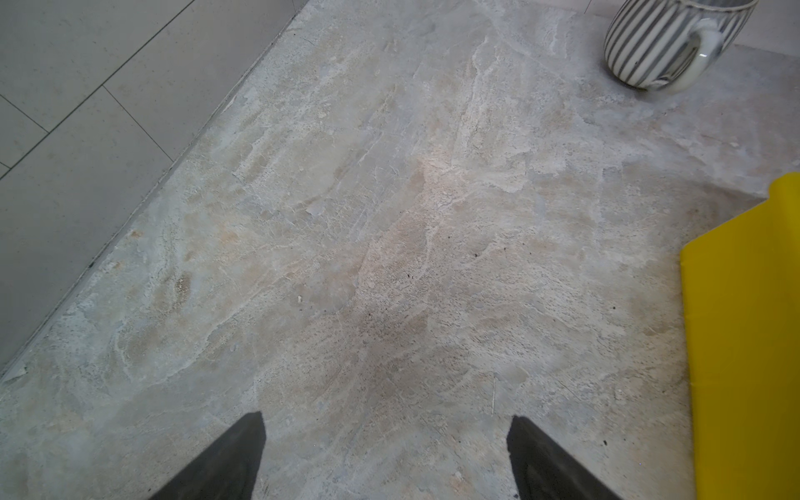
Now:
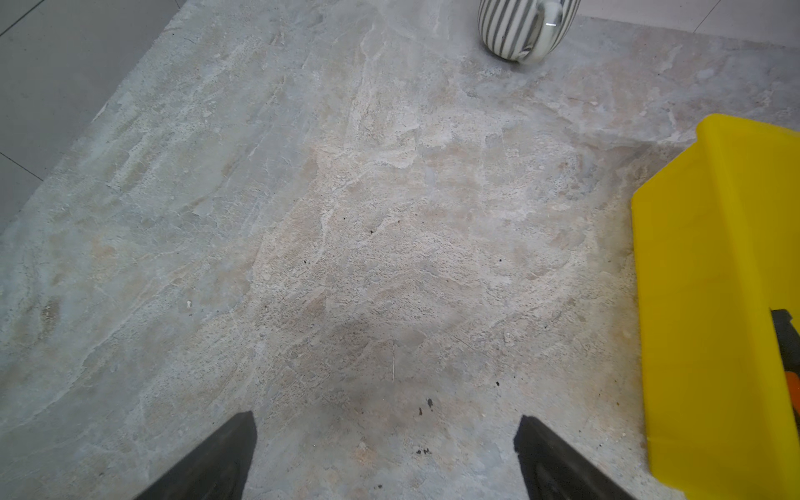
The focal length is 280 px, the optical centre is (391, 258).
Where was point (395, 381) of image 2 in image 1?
[495, 416]
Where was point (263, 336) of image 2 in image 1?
[366, 344]
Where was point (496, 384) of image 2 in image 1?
[604, 443]
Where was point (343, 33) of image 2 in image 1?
[454, 45]
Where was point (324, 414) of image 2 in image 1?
[422, 434]
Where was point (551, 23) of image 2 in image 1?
[707, 54]
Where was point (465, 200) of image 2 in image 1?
[577, 236]
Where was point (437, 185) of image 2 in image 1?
[546, 216]
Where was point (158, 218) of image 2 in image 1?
[275, 211]
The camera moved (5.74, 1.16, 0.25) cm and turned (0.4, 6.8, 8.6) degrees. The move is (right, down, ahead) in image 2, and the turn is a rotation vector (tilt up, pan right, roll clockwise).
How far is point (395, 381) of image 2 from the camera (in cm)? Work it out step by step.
Match in image 1: (495, 416)
Lens distortion: small, but non-square pixels can throw off triangulation
Estimated depth ≈ 19.0 cm
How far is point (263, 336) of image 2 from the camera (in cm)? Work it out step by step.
Match in image 1: (366, 344)
Lens distortion: small
With the camera's turn undone = (366, 344) rotated by (-0.4, -6.8, -8.6) degrees = (346, 353)
Parallax in x = 346 - 263 = 83 px
Pixels from centre = 346 - 391 = -45 px
Depth = (focal length × move right - pixels from centre × move ahead) / parallax = (280 × 5.74 - (-45) × 0.25) / 83 = (1607.2 - (-11.25)) / 83 = 1618.45 / 83 = 19.5 cm
